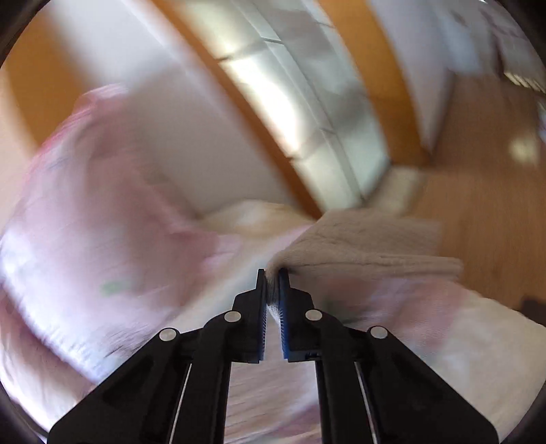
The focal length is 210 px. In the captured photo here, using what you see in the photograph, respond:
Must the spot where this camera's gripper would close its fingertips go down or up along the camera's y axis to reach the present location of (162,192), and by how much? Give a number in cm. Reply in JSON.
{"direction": "up", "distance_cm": 8.3}

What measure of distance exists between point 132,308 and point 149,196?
0.176m

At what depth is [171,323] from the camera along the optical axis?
289 mm

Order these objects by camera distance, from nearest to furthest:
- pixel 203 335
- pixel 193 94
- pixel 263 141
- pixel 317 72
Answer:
pixel 203 335 < pixel 193 94 < pixel 263 141 < pixel 317 72

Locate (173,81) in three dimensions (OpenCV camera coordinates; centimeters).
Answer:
(-19.2, -27.3, 30.7)

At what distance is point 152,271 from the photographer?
10.40 inches

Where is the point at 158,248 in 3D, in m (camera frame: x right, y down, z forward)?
(-0.165, 0.038, 0.272)

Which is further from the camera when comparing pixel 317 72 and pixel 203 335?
pixel 317 72

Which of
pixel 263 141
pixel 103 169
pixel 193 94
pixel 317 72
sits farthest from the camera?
pixel 317 72

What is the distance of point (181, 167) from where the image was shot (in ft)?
1.122

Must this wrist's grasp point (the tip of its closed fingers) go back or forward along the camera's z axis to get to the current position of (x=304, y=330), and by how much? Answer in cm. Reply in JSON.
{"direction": "back", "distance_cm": 5.7}

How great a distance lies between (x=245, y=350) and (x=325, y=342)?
0.028 m

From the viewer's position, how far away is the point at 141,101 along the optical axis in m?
0.272

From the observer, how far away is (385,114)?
3.626 ft

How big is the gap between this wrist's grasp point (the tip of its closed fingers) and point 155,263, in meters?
0.220

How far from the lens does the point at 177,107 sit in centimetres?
32.6

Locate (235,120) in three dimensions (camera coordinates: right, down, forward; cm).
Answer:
(-8.2, -22.4, 42.1)

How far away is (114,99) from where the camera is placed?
0.760ft

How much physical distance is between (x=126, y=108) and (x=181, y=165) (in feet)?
0.499

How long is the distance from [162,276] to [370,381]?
11.87 inches

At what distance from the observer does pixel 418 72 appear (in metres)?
0.779

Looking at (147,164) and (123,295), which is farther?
(147,164)

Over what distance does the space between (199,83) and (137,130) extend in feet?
0.554

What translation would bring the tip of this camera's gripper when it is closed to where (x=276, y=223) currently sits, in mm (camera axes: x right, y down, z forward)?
(4, -34, 209)

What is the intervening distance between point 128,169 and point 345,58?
4.152ft

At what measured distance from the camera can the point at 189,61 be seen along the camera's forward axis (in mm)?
315

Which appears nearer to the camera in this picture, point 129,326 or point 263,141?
point 129,326
